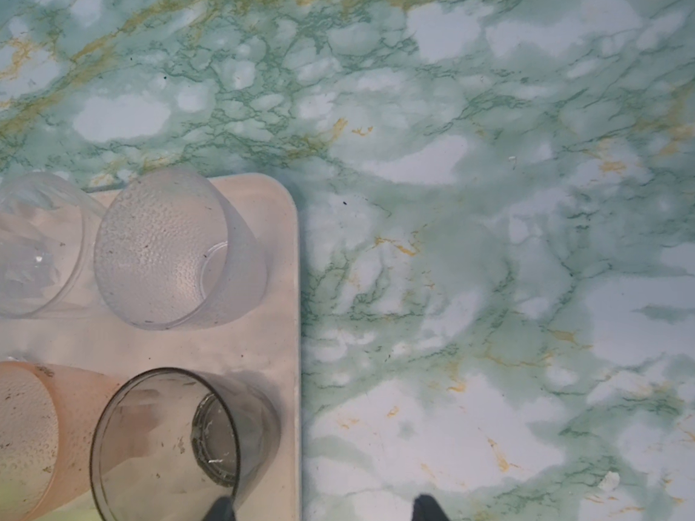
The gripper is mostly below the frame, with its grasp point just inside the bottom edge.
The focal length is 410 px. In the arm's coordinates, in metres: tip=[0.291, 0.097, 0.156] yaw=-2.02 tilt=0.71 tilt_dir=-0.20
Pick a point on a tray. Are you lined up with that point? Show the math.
Tray: pixel (255, 348)
Where the gripper would land, going straight down: (371, 436)
Offset right in the picture ≈ -0.071 m
Offset up in the picture ≈ 0.048 m
Picture right, in the arm's axes = (cos(yaw), sin(yaw)) = (cos(-2.02), sin(-2.02)) = (-0.434, -0.901)
Picture up, in the arm's axes = (-sin(yaw), cos(yaw)) = (0.901, -0.434)
Move = offset right × picture right + offset up × picture up = -0.071 × (-0.434, -0.901) + 0.048 × (0.901, -0.434) = (0.074, 0.043) m
Goal = tip + move = (0.291, 0.097) + (0.074, 0.043) = (0.365, 0.140) m
Distance to move = √(0.074² + 0.043²) = 0.086 m
Lined up (within 0.02 m)? 0.086 ≥ 0.02, so no
